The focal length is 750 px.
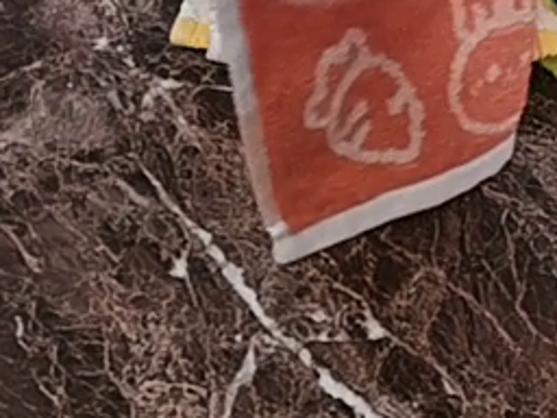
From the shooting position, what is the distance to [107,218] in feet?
0.901

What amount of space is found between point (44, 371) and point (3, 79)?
0.143 meters

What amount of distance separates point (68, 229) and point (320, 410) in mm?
115

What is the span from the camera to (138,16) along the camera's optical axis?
0.337 m

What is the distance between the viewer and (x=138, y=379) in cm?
23.9

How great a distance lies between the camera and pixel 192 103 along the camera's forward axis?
307 mm

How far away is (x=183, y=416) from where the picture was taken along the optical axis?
232 mm

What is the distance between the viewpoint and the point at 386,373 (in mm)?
240

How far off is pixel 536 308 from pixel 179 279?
0.417 ft

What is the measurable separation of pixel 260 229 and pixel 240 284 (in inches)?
0.93

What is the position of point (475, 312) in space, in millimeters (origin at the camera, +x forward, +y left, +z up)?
(252, -69, -36)

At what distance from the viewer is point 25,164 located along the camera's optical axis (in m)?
0.290

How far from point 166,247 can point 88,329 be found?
42 millimetres

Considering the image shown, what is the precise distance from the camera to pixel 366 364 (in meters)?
0.242

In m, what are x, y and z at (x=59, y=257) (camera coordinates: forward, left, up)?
(0.265, 0.080, -0.018)

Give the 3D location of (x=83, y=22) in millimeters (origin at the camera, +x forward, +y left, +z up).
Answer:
(336, 92, 88)

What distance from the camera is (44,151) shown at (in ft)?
0.961
